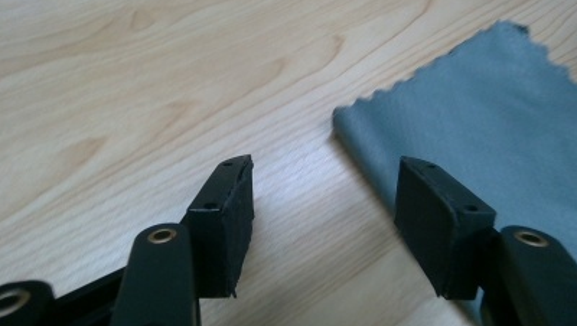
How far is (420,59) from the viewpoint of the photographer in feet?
0.496

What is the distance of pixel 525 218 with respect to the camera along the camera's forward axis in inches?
4.54

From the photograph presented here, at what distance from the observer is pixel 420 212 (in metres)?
0.080

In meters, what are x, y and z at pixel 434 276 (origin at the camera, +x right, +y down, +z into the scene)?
(0.035, 0.027, 0.074)

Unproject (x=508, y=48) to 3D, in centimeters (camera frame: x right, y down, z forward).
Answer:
(11.2, -5.9, 15.6)

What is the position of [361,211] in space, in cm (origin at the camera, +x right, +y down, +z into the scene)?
(2.7, 1.8, 11.4)

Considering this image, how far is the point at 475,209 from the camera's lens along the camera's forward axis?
0.220 feet

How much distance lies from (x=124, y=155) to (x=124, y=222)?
1.07 inches

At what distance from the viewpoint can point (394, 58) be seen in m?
0.150

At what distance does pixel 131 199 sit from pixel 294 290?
0.216 feet

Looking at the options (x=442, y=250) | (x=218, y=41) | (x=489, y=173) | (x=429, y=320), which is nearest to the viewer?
(x=442, y=250)

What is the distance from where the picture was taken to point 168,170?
0.388ft

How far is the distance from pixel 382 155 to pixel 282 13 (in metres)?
0.094

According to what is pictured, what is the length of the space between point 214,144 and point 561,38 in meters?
0.189

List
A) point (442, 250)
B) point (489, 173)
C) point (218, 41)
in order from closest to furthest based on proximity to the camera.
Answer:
point (442, 250) → point (489, 173) → point (218, 41)

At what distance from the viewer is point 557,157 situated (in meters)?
0.128

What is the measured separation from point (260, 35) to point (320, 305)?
123mm

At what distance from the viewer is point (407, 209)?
87 millimetres

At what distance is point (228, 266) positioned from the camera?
0.071 meters

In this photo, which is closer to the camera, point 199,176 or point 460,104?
point 199,176

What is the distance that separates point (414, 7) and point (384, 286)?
147 mm

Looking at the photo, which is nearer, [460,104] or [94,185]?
[94,185]
